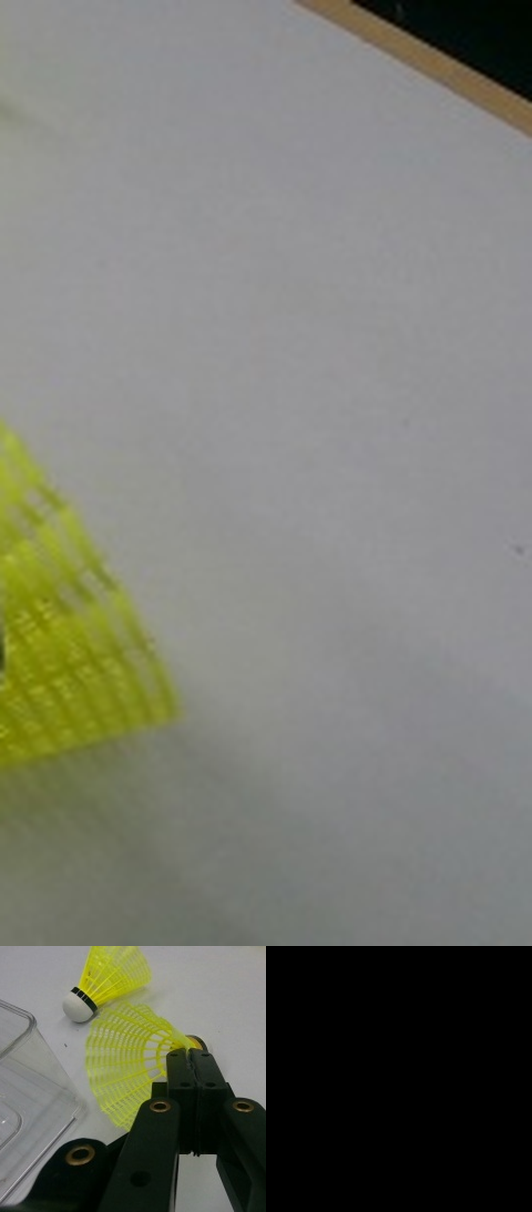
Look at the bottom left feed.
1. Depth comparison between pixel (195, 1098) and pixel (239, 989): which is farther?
pixel (239, 989)
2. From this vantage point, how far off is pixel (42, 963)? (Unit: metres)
~0.312 meters
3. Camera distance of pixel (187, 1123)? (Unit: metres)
~0.085 meters
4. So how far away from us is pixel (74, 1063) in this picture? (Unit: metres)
~0.205 meters
